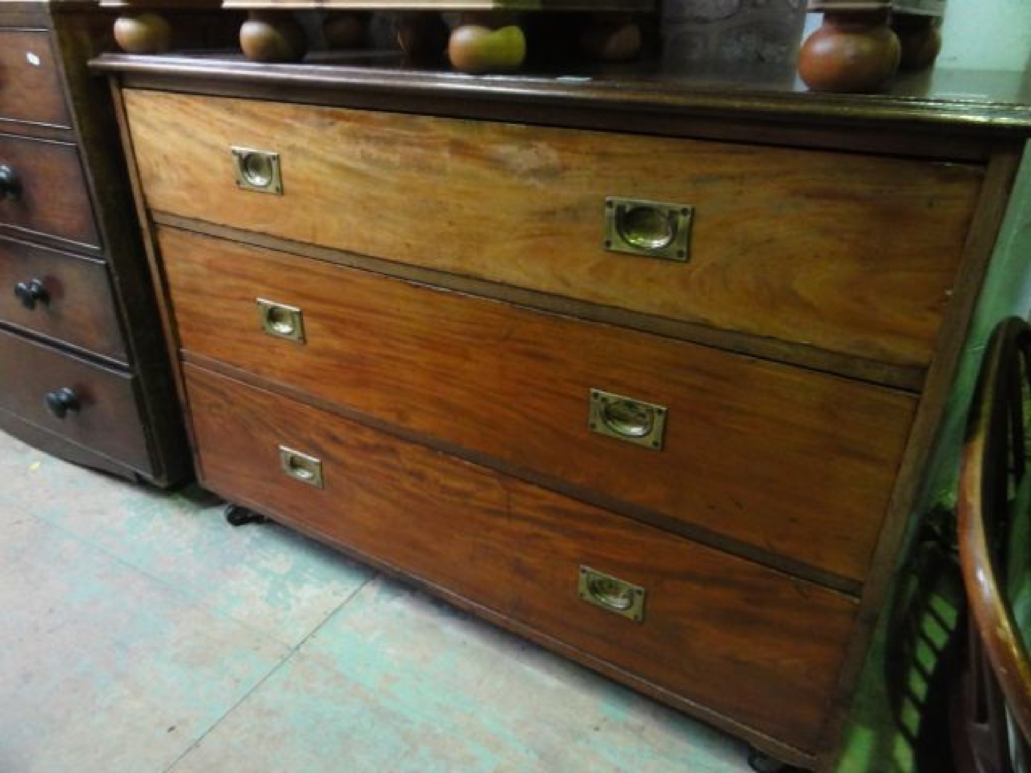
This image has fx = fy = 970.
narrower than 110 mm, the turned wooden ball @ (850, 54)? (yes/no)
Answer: Yes.
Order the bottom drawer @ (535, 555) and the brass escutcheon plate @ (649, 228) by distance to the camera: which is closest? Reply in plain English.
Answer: Out of the bottom drawer @ (535, 555) and the brass escutcheon plate @ (649, 228), closest to the camera is the brass escutcheon plate.
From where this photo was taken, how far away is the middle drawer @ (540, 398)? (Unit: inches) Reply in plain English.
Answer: Looking through the camera, the middle drawer @ (540, 398) is about 40.6 in away.
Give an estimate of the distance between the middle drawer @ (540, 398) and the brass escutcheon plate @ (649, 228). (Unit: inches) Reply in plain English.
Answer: Measured in 3D, the distance from the middle drawer @ (540, 398) to the brass escutcheon plate @ (649, 228) is 8.9 in.
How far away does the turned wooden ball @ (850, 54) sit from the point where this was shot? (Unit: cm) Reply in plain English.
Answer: The camera is separated from the turned wooden ball @ (850, 54) by 77.3 cm.
